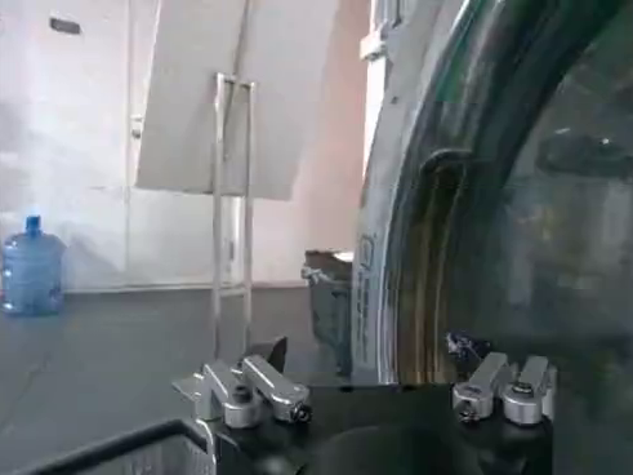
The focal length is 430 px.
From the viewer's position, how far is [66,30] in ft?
9.470

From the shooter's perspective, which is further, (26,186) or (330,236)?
(330,236)

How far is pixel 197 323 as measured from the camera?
2297mm

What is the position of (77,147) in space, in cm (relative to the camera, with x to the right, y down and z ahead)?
(-156.2, -58.7, 293.5)

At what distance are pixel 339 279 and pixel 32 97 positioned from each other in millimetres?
2575

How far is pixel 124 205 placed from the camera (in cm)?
305.4

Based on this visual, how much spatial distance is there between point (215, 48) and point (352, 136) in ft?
7.673

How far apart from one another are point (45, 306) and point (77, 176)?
38.31 inches

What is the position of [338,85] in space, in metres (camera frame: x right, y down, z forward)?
(0.185, -1.234, 3.505)

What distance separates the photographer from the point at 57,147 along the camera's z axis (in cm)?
288.3

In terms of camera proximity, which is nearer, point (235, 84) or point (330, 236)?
point (235, 84)

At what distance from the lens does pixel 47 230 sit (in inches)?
112.80

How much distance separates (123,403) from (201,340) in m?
0.701

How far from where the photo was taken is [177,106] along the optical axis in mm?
1325

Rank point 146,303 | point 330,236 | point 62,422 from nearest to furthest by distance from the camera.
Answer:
1. point 62,422
2. point 146,303
3. point 330,236

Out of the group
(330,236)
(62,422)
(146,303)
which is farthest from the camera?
(330,236)

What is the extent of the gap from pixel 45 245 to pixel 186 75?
163.7 centimetres

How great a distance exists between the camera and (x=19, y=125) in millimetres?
2799

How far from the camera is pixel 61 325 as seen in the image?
2.154m

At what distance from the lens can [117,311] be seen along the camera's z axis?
2.520m

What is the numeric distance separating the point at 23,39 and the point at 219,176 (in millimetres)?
2319

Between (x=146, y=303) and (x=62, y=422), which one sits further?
(x=146, y=303)

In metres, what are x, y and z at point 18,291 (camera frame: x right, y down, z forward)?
(-1.538, 0.278, 2.318)
